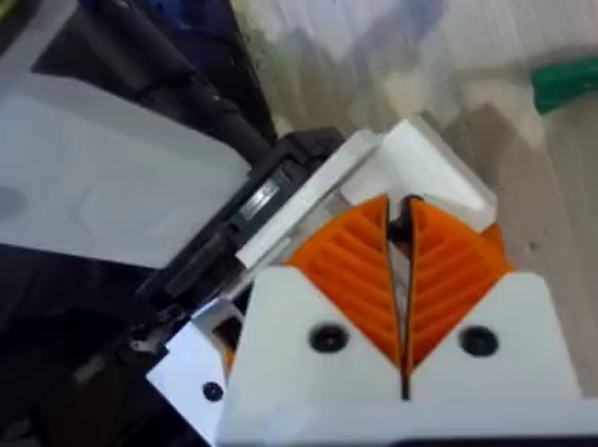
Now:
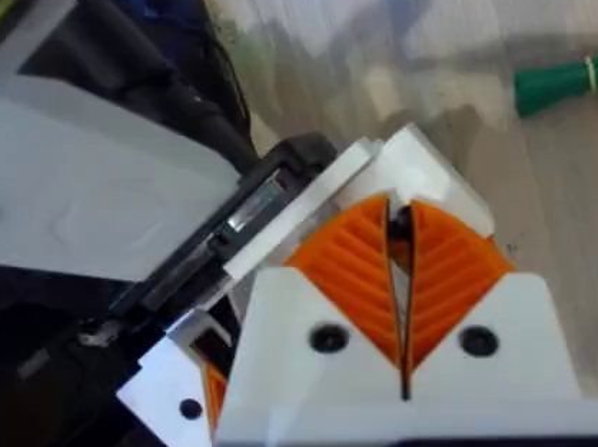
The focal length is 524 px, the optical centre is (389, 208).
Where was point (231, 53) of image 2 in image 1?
[259, 61]
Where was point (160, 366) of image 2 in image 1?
[186, 350]
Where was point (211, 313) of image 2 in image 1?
[234, 302]
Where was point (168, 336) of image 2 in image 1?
[192, 322]
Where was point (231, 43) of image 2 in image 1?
[260, 52]
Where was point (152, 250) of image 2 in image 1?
[172, 239]
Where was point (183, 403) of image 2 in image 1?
[206, 385]
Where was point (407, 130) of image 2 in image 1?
[407, 121]
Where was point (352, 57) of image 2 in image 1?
[373, 61]
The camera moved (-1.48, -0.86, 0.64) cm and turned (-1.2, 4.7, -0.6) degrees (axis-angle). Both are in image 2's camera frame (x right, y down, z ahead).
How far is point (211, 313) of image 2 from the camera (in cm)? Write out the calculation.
In image 1: (234, 302)
Lens distortion: small
Without the rotation = (234, 302) rotated by (1.2, -4.7, 0.6) degrees = (186, 291)
Parallax in x = 186 − 211 = -25 px
Pixels from centre = 186 − 389 = -203 px
Depth = (focal length × move right − pixels from centre × move ahead) / parallax = (524 × (-1.48) − (-203) × 0.64) / (-25) = (-775.52 − (-129.92)) / (-25) = -645.6 / (-25) = 25.8 cm
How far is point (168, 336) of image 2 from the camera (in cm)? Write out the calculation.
In image 1: (192, 322)
Lens distortion: small
Without the rotation = (192, 322) rotated by (1.2, -4.7, 0.6) degrees = (141, 312)
Parallax in x = 141 − 168 = -27 px
Pixels from centre = 141 − 389 = -248 px
Depth = (focal length × move right − pixels from centre × move ahead) / parallax = (524 × (-1.48) − (-248) × 0.64) / (-27) = (-775.52 − (-158.72)) / (-27) = -616.8 / (-27) = 22.8 cm
